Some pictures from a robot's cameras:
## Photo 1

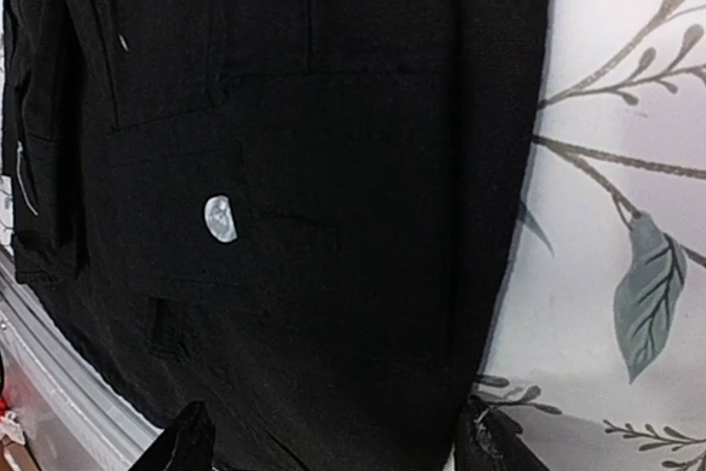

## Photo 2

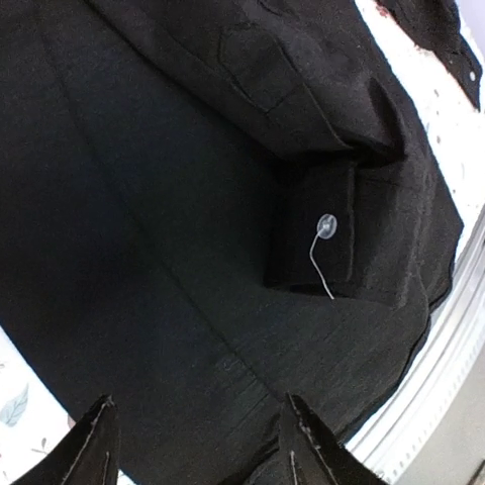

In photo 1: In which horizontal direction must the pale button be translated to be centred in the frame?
Right.
